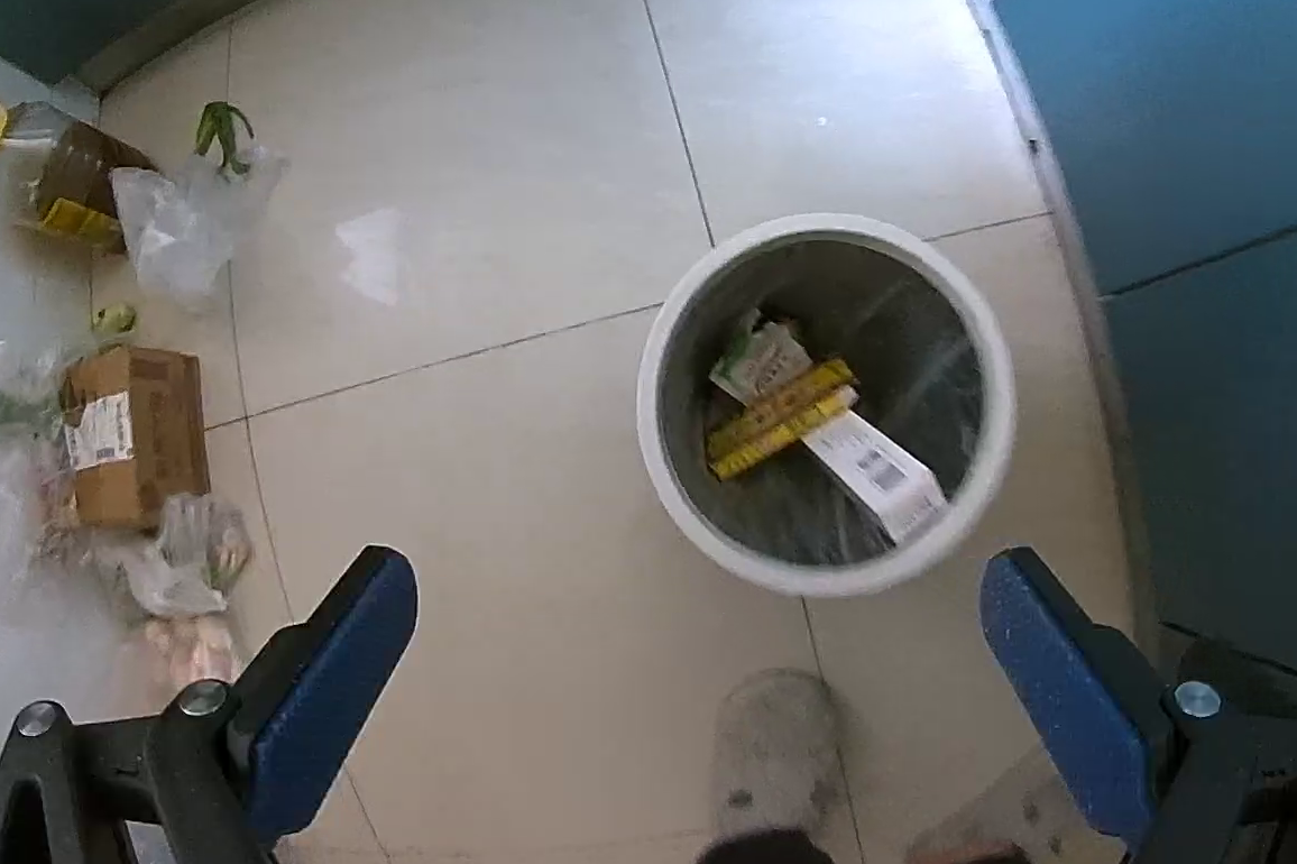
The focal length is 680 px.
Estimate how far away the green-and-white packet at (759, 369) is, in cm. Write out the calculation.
Actual span ≈ 7.7 cm
Edge pixels: (739, 400), (789, 326)
Span in pixels = √((789 - 739)² + (400 - 326)²) = 89 px
Distance = focal length · actual span / span in pixels = 680 · 7.7 / 89 = 58.8 cm
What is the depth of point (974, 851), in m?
0.557
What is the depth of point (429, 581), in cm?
65.2
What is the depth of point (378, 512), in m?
0.660
